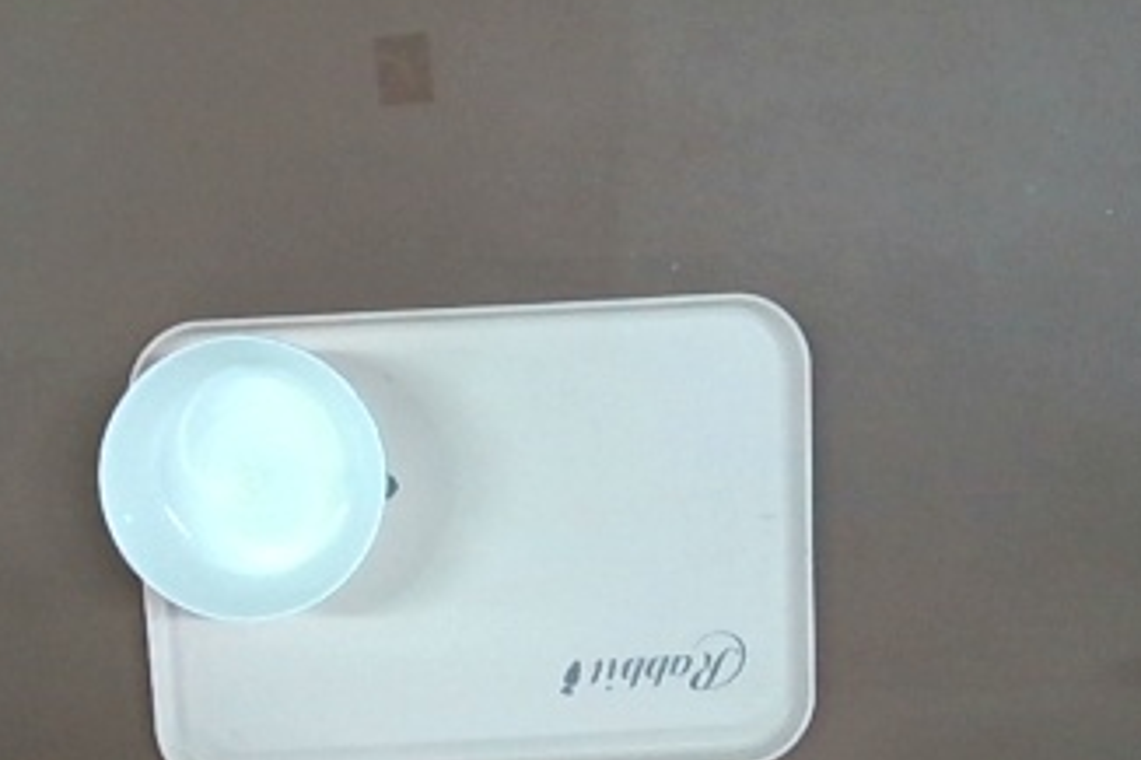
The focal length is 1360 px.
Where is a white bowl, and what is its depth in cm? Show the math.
Position in the image: (239, 474)
Opposite edges: (99, 478), (386, 478)
Size in pixels = 386 − 99 = 287 px
True size ≈ 12.0 cm
Depth = focal length × true size / size in pixels = 1360 × 12.0 / 287 = 56.9 cm
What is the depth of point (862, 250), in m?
0.612
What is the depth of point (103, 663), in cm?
63.1
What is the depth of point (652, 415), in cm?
61.8
